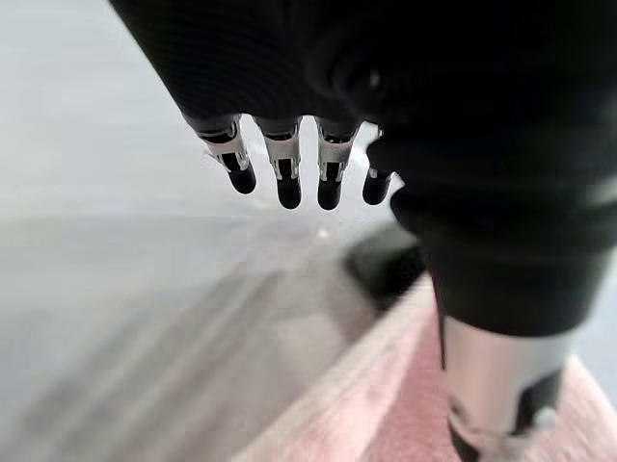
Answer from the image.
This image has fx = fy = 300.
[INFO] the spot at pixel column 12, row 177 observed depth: 0.183 metres
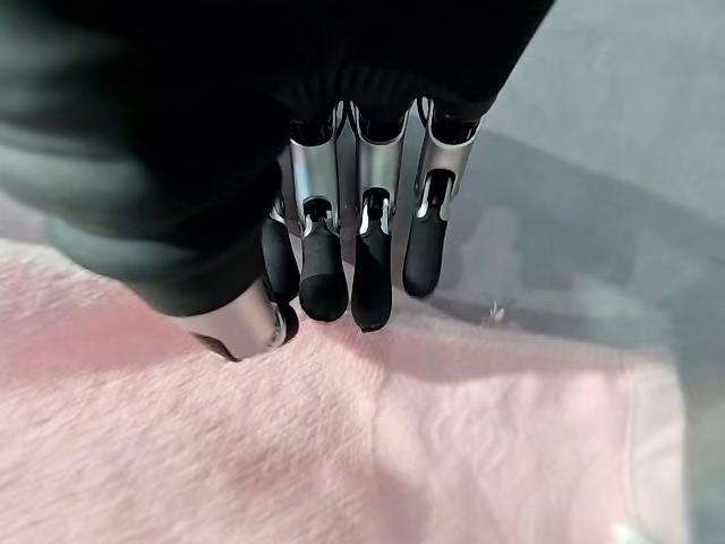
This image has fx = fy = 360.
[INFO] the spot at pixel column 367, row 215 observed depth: 0.133 metres
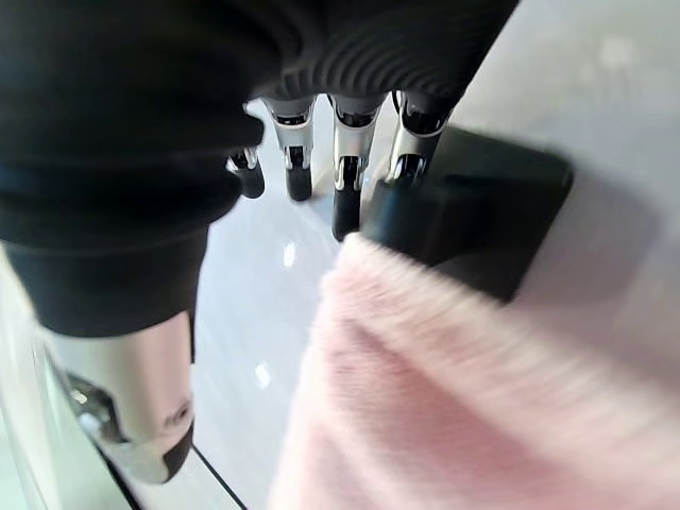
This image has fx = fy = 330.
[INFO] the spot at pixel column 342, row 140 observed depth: 0.150 metres
